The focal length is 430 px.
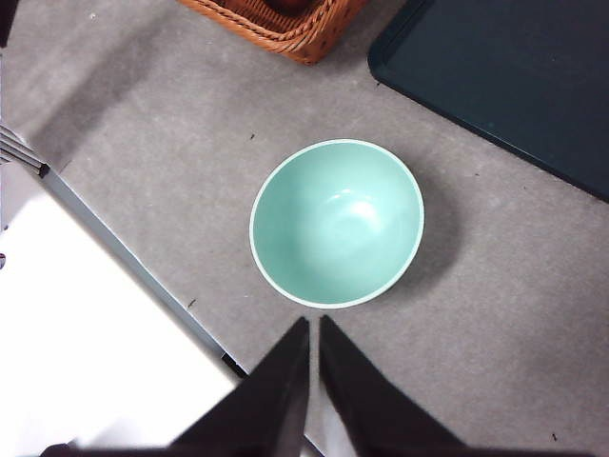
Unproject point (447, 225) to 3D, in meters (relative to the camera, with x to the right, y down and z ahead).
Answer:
(0.102, -0.002, 0.322)

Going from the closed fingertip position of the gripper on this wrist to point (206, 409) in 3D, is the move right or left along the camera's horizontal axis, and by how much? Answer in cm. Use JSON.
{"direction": "left", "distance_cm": 8.1}

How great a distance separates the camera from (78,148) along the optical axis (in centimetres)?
46.0

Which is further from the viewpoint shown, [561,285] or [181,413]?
[181,413]

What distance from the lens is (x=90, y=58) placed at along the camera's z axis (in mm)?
501

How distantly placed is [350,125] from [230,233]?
14.1 cm

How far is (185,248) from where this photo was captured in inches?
15.01

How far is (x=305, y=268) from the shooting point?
12.98 inches

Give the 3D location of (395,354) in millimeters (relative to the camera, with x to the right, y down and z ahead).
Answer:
(59, 90, 303)

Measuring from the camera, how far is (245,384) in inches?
3.31

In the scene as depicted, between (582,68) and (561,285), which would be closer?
(561,285)

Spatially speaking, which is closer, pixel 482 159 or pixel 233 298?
pixel 482 159

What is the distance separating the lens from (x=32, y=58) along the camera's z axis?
0.54 m

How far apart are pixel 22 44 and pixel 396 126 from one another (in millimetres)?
506

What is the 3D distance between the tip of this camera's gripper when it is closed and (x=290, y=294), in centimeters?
15.6

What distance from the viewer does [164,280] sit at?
1.234 ft

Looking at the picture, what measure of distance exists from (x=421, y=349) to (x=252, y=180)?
0.657 ft

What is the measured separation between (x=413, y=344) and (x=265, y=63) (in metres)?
0.29

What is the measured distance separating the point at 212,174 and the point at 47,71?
0.29 meters

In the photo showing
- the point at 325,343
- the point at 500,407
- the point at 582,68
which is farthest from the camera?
the point at 582,68

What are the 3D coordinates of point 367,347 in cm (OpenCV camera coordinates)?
(4.0, 8.7, 31.1)

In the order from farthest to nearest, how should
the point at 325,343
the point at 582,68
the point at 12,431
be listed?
1. the point at 12,431
2. the point at 582,68
3. the point at 325,343

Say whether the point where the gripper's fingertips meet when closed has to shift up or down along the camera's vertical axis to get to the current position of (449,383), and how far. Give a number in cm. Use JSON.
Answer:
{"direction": "down", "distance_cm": 7.4}

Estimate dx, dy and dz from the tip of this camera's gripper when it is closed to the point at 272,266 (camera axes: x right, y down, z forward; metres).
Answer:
(-0.029, -0.002, 0.177)

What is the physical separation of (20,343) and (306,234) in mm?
290

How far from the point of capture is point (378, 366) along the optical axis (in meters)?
0.30

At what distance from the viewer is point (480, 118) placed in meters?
0.34
